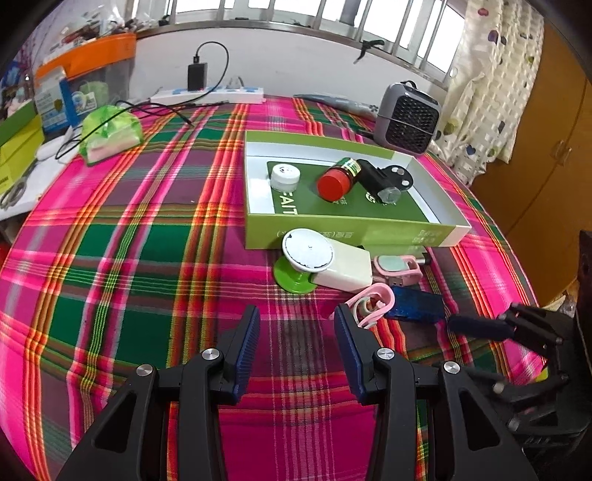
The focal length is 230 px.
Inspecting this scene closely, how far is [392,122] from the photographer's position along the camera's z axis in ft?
1.049

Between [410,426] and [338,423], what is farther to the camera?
[338,423]

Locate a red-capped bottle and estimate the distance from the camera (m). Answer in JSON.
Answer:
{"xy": [339, 178], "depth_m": 0.202}

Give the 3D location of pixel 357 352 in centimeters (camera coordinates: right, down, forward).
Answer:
(2.4, 3.8, 7.9)

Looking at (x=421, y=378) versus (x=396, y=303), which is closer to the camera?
(x=421, y=378)

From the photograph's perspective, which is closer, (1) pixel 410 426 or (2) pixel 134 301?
(1) pixel 410 426

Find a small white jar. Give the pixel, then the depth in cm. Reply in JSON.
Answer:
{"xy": [285, 178], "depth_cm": 20.3}

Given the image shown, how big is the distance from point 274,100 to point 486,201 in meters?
1.045

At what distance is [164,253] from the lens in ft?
0.500

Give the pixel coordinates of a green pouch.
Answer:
(111, 131)

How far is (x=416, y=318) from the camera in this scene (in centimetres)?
14.8

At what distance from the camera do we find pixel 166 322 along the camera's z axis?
12.2 centimetres

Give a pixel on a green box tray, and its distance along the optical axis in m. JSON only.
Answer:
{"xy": [344, 231], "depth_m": 0.167}

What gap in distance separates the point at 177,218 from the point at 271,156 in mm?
138

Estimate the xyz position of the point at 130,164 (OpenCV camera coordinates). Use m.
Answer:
(-0.206, -0.110, 0.215)

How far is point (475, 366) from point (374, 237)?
153 mm

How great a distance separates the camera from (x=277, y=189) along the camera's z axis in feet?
0.701

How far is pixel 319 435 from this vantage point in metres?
0.098

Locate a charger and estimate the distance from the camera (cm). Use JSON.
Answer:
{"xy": [197, 76], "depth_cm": 34.4}

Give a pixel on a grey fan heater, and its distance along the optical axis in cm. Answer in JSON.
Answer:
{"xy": [407, 115], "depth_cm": 30.4}

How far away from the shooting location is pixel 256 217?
14.2 centimetres

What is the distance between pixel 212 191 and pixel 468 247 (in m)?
0.312

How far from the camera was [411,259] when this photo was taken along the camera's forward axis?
17.1cm
